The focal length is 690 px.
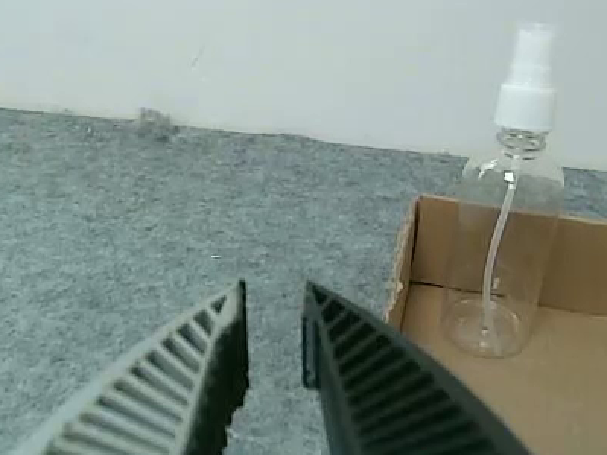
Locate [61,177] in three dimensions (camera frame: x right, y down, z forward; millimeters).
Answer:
(-165, -34, 471)

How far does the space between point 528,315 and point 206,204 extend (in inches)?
8.44

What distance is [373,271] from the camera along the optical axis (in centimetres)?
38.9

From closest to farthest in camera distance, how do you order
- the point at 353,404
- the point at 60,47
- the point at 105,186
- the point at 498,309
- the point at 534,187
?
the point at 353,404, the point at 534,187, the point at 498,309, the point at 105,186, the point at 60,47

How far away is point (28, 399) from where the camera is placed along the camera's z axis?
0.308 m

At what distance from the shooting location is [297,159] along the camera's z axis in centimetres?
50.2

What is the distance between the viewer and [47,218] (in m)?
0.428

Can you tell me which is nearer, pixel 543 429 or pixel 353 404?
pixel 353 404

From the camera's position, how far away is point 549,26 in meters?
0.455

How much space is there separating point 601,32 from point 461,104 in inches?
4.10

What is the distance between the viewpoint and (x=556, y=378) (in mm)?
322

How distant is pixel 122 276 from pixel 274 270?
0.274 feet

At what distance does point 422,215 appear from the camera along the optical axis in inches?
13.69

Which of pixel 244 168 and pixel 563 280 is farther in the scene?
pixel 244 168

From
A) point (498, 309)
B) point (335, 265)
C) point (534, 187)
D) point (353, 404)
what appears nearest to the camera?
point (353, 404)

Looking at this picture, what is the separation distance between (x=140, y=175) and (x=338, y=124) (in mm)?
154

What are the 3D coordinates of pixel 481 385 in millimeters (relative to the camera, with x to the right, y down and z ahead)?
(81, 72, 317)

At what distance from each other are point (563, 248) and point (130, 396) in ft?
0.931

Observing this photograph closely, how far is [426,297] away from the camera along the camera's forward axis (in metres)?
0.367

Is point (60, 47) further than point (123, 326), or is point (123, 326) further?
point (60, 47)

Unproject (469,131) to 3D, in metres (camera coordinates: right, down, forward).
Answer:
(0.125, -0.072, 0.508)

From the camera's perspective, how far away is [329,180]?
47.6 centimetres

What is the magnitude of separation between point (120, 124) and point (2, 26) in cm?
11.5
